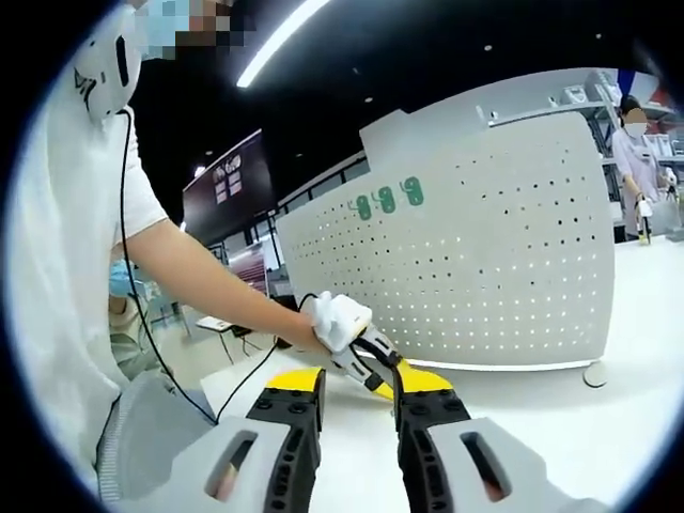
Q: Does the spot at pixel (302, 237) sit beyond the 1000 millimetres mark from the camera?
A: No.
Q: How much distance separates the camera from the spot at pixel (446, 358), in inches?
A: Its depth is about 14.3 inches.
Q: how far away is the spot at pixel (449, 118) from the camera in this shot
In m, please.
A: Roughly 2.246 metres from the viewpoint.
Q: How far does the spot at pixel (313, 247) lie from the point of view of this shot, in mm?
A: Its depth is about 520 millimetres.
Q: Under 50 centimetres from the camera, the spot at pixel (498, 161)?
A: Yes.
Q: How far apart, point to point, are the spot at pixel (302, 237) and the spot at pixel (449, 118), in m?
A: My estimate is 2.798 metres.
